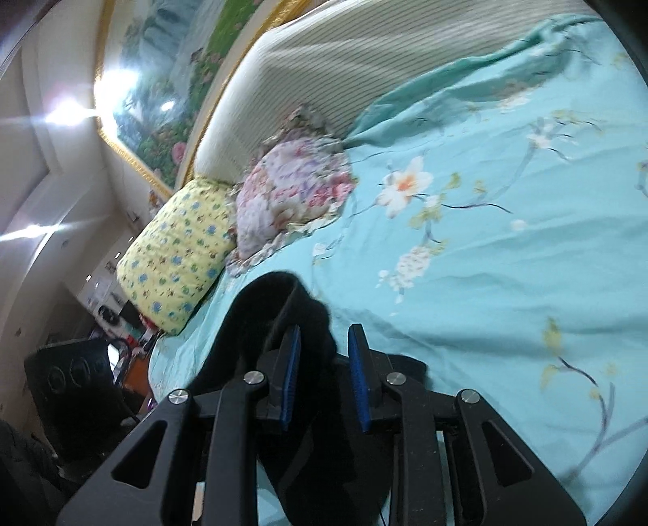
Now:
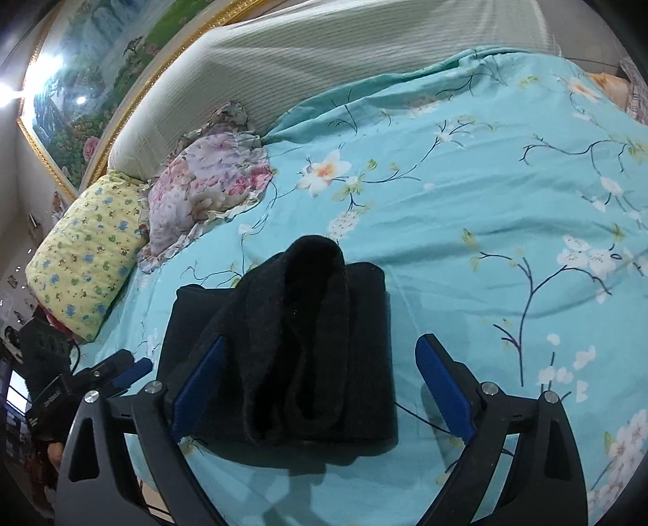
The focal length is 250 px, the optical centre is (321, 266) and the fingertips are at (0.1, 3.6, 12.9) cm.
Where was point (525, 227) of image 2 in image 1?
[632, 330]
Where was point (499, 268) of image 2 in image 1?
[575, 397]
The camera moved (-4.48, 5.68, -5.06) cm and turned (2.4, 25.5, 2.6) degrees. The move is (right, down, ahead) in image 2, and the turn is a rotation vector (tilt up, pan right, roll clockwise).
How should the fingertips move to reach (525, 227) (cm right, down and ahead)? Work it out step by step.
Match in image 1: (632, 330)
Lens distortion: too large to triangulate
Depth ≈ 14.8 cm
Right of the camera ≈ 16.4 cm
Down from the camera ≈ -3.2 cm
Offset = (right, down, depth) - fingertips = (16.4, -3.2, 14.8) - (0.1, 3.6, 12.9) = (16.3, -6.8, 1.9) cm
Would closing now pinch that exact spot? no
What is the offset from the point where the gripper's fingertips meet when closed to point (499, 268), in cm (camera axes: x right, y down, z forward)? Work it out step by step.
Match in image 1: (575, 397)
Lens distortion: too large to triangulate
Depth ≈ 14.7 cm
Right of the camera ≈ 12.9 cm
Down from the camera ≈ 0.1 cm
Offset = (right, down, depth) - fingertips = (12.9, 0.1, 14.7) - (0.1, 3.6, 12.9) = (12.8, -3.5, 1.8) cm
Would closing now pinch that exact spot? no
